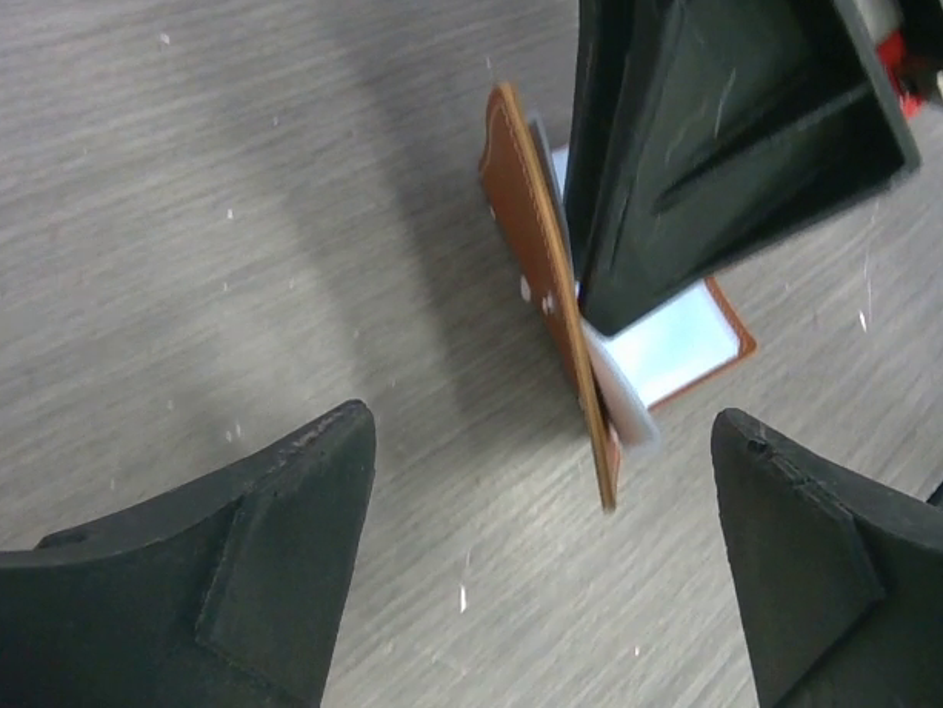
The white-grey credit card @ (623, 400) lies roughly 0.028 metres from the fingertips.
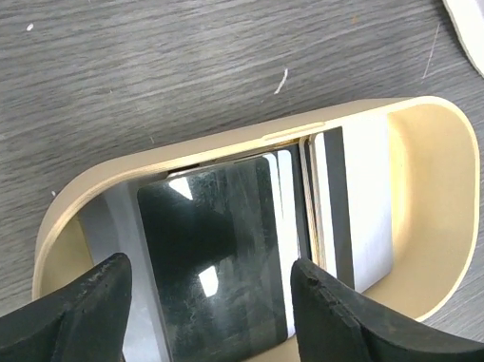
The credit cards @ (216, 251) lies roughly 0.012 metres from the fingertips.
